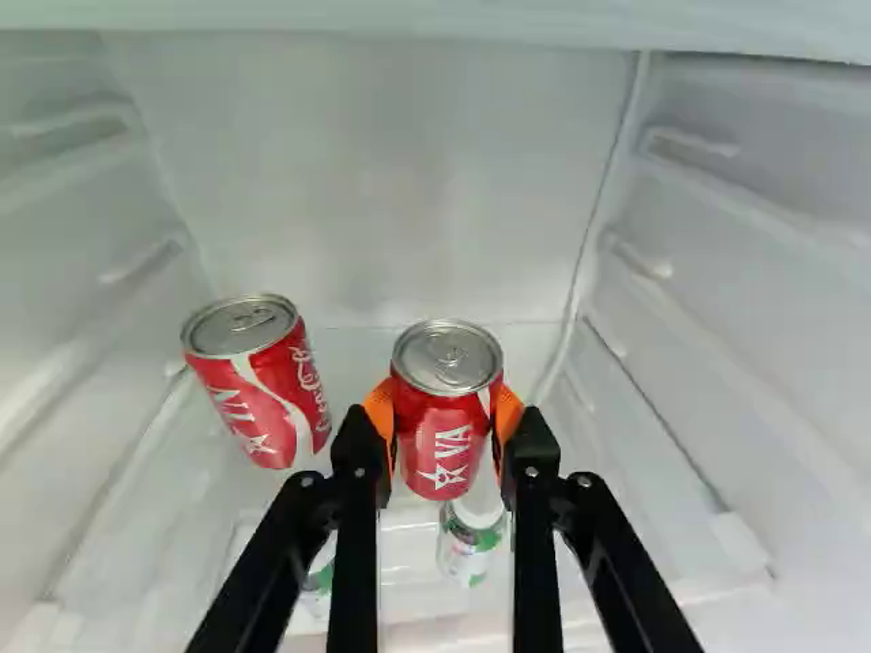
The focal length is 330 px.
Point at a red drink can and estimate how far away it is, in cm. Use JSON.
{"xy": [445, 363], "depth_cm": 16.8}
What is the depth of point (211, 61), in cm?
22.4
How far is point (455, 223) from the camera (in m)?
0.314
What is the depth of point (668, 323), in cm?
25.3
